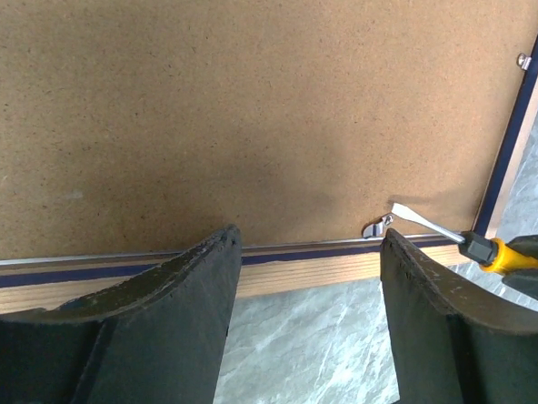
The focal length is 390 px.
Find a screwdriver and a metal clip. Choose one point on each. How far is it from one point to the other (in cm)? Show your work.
Screwdriver: pixel (498, 260), depth ≈ 20.6 cm
Metal clip: pixel (375, 227), depth ≈ 21.1 cm
Difference across the image ≈ 6.6 cm
Depth difference = 21.1 - 20.6 = 0.5 cm
Distance = √(difference across the image² + depth difference²) = √(6.6² + 0.5²) = 6.6 cm
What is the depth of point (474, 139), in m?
0.239
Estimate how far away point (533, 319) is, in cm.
6.6
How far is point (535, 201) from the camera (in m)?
0.346
